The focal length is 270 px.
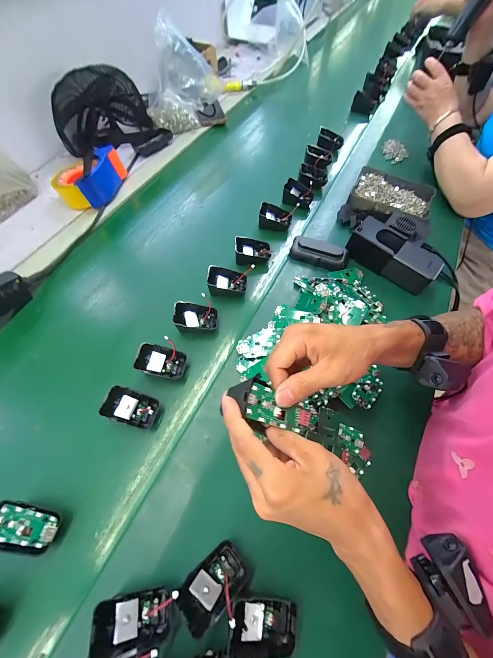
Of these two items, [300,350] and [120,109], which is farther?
[120,109]

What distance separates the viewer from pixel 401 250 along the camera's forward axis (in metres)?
0.462

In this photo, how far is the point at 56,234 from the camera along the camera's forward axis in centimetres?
55.8

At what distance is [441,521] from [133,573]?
31.5 centimetres

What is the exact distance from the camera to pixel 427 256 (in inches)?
18.10

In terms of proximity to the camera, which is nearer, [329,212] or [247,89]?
[329,212]

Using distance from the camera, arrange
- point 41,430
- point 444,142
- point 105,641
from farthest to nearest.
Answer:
point 41,430 → point 444,142 → point 105,641

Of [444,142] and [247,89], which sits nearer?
[444,142]

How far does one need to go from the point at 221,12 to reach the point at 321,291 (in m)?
1.332

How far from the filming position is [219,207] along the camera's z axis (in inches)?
41.48

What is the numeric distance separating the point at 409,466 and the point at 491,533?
140 millimetres

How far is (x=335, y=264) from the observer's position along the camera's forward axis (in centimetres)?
48.9

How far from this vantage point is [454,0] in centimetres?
113.8

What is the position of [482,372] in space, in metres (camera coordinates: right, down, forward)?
(0.250, 0.047, 0.277)

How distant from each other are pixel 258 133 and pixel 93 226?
575 mm

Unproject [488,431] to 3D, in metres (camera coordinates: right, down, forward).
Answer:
(0.208, 0.087, 0.224)

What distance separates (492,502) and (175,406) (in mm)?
348

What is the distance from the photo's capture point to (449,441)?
0.875ft

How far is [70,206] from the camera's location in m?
0.604

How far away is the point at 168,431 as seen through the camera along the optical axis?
370mm

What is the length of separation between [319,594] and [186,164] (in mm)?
1031

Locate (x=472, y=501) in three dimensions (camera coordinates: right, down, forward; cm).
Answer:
(19.7, 15.0, 22.8)

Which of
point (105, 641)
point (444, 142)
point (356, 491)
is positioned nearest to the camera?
point (356, 491)
